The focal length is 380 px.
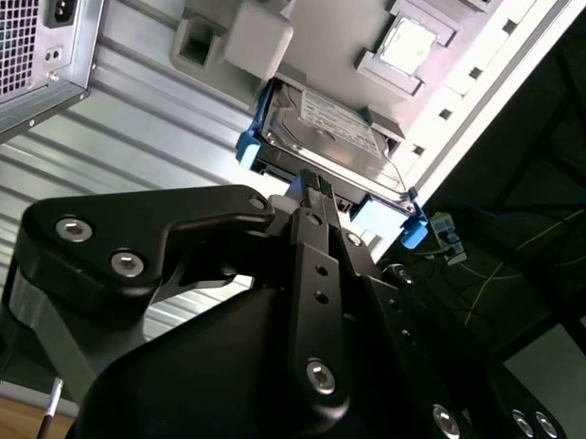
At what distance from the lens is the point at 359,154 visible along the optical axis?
0.773ft

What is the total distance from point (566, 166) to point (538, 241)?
37.9cm

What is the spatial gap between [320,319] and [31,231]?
0.190 feet

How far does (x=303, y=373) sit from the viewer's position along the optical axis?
2.52 inches

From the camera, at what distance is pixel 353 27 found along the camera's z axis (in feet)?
0.97

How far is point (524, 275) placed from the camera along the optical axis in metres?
1.42

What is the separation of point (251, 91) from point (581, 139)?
1263mm

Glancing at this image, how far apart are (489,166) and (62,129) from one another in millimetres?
1238

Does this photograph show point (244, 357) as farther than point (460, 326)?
No

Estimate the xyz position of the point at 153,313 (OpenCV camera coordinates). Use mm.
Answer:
(-187, 127, 500)

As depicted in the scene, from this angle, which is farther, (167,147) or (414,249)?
(414,249)

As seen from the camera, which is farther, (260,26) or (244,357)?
(260,26)

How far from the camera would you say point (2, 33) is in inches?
8.75

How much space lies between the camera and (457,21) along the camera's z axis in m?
0.29

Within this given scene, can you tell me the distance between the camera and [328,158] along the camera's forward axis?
0.688ft

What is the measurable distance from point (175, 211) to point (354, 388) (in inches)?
2.26

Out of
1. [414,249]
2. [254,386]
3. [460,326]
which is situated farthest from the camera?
[414,249]

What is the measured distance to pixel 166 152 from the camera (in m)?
0.37

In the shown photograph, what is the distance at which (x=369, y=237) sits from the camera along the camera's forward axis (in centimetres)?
41.6

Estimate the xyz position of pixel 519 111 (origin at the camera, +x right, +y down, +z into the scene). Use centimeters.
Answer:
(68.7, -32.9, 113.6)

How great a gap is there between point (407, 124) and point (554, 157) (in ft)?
3.72

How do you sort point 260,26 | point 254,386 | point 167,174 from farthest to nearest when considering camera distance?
point 167,174 → point 260,26 → point 254,386

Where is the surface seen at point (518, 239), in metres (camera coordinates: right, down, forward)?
(0.826, 0.075, 1.372)
